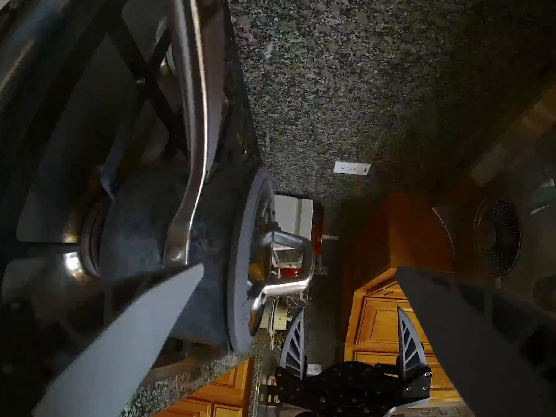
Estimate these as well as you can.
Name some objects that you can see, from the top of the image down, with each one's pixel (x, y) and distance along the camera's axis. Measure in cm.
1. white wall outlet: [340, 167]; 96.1 cm
2. wooden cabinet: [405, 230]; 103.2 cm

